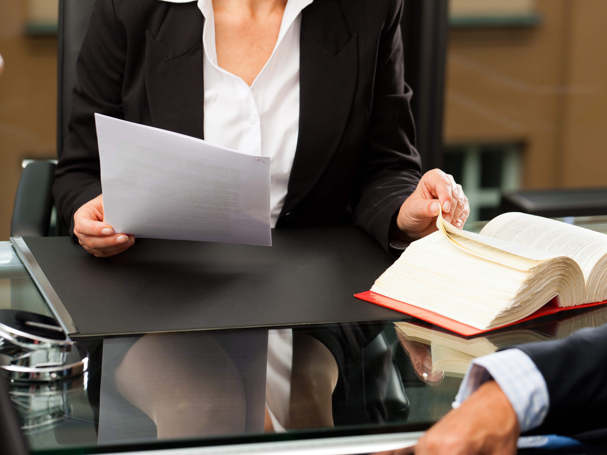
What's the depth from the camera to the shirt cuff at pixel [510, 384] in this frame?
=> around 101.1 cm
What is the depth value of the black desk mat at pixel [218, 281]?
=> around 135.5 cm
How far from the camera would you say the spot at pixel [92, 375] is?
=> around 105.7 cm
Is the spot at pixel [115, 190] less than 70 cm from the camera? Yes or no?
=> no
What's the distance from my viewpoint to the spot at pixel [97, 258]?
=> around 146.0 cm
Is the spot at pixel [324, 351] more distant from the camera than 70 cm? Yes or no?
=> yes
